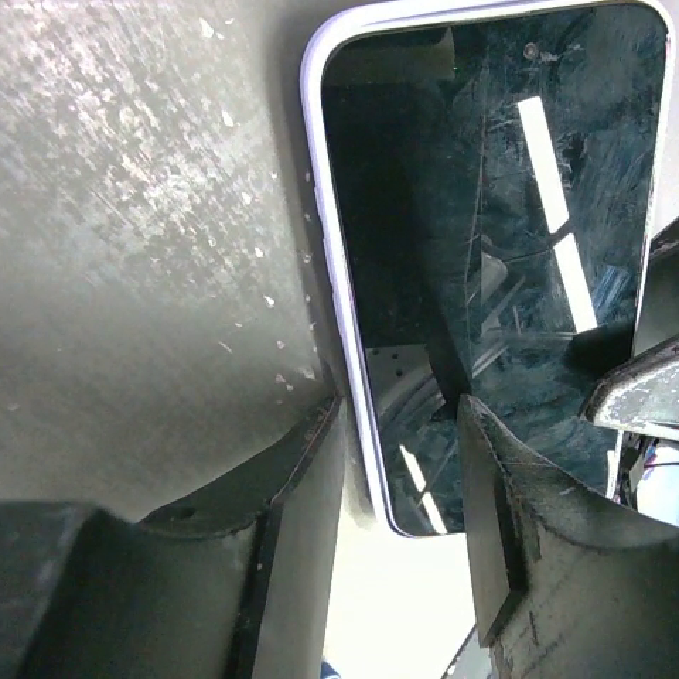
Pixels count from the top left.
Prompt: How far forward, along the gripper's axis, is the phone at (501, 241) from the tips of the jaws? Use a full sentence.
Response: Moving straight along its axis, the tool tip reaches the level of the phone at (501, 241) after 27 millimetres.

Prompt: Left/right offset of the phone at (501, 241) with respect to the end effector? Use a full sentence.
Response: I need to move sideways to line up with the phone at (501, 241), and the move is 25 millimetres to the right.

